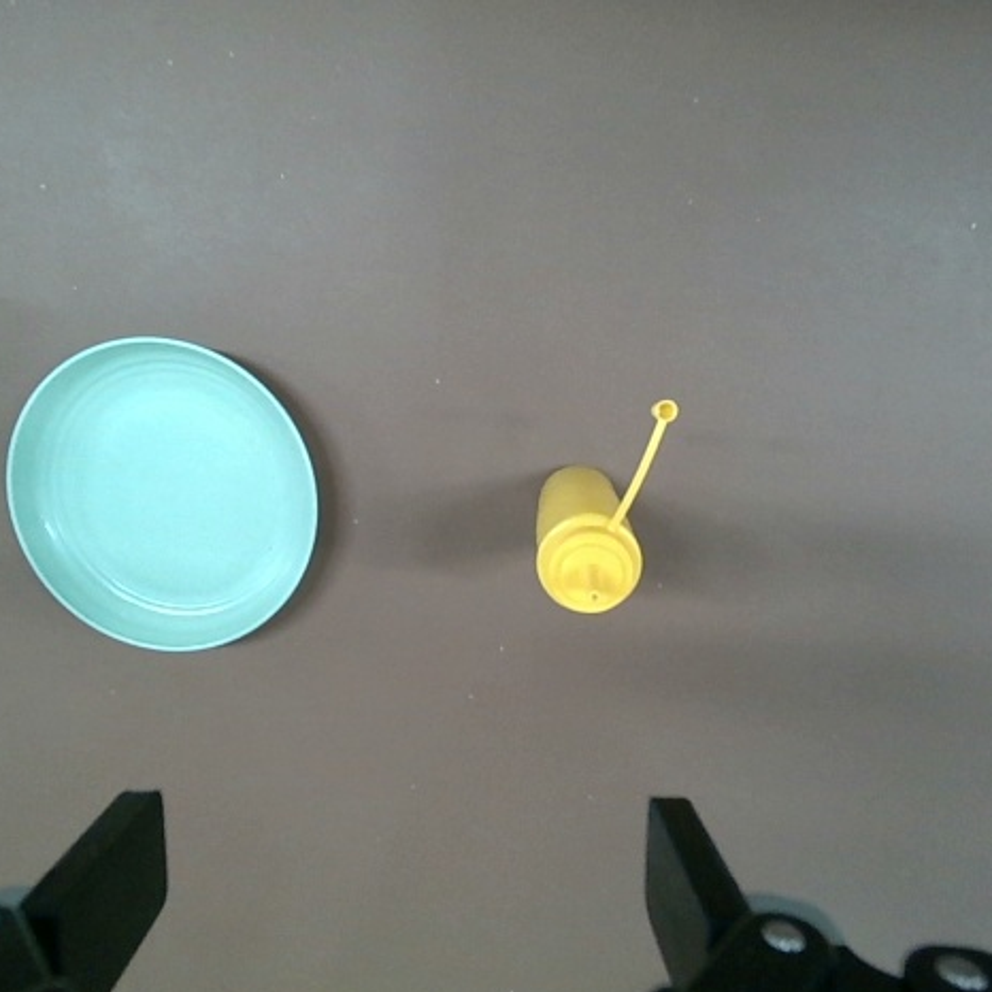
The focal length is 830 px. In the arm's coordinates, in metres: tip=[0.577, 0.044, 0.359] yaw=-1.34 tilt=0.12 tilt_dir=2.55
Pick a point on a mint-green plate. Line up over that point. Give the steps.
Mint-green plate: at (160, 480)
Spot straight below the gripper: (493, 497)
Error right in the image: about -0.213 m
Error up in the image: about 0.013 m
Image right, in the arm's axes = (cos(yaw), sin(yaw)) = (cos(-1.34), sin(-1.34)) = (0.229, -0.973)
Image up, in the arm's axes = (-sin(yaw), cos(yaw)) = (0.973, 0.229)
Move = error right * image right + error up * image up = -0.213 * (0.229, -0.973) + 0.013 * (0.973, 0.229) = (-0.036, 0.210) m
New position = tip + move = (0.577, 0.044) + (-0.036, 0.210) = (0.541, 0.254) m
Length of the move = sqrt((-0.036)^2 + 0.210^2) = 0.213 m
Lined up to begin with (within 0.02 m)? 0.213 >= 0.02, so no
